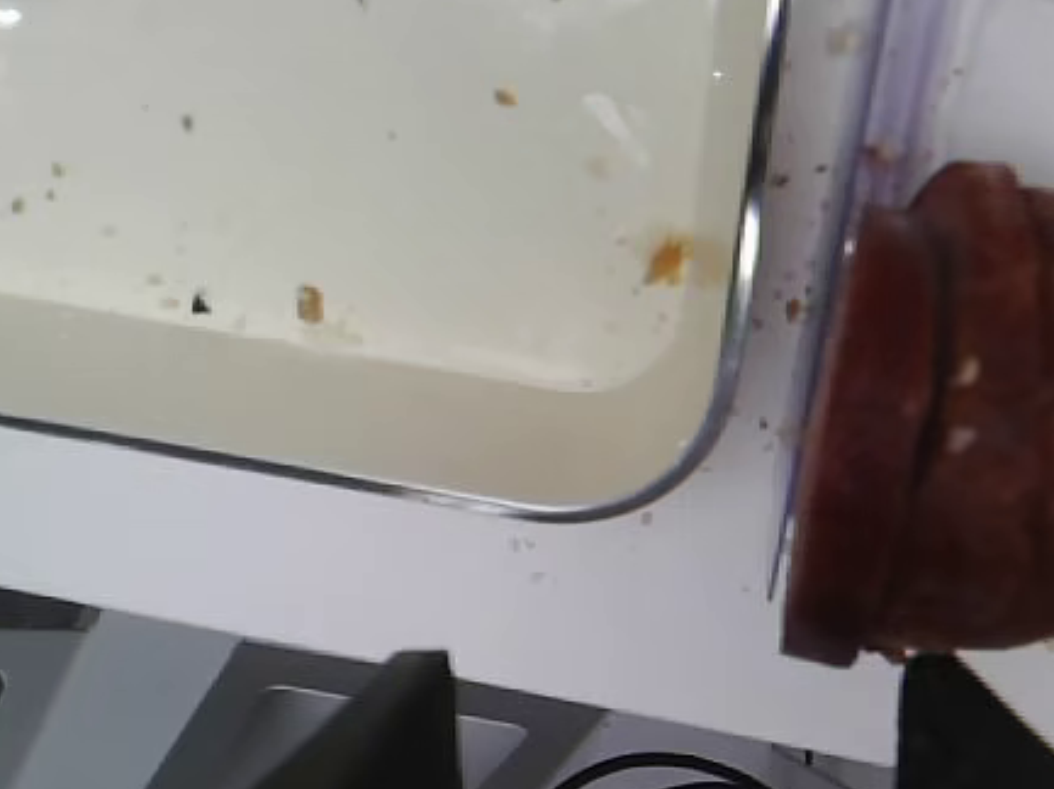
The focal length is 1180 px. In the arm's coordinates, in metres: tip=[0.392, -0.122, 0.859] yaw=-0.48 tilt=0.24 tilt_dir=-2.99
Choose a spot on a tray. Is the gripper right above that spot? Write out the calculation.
Tray: pixel (359, 181)
Spot straight below the gripper: (783, 352)
Error right in the picture ~ -0.069 m
Error up in the picture ~ 0.026 m
Picture right, in the arm's axes = (cos(yaw), sin(yaw)) = (cos(-0.48), sin(-0.48)) = (0.887, -0.462)
Picture up, in the arm's axes = (-sin(yaw), cos(yaw)) = (0.462, 0.887)
Move = error right * picture right + error up * picture up = -0.069 * (0.887, -0.462) + 0.026 * (0.462, 0.887) = (-0.049, 0.055) m
Target = tip + move = (0.392, -0.122) + (-0.049, 0.055) = (0.343, -0.067) m
Length of the move = sqrt((-0.049)**2 + 0.055**2) = 0.074 m
Lined up (within 0.02 m)? 0.074 >= 0.02, so no
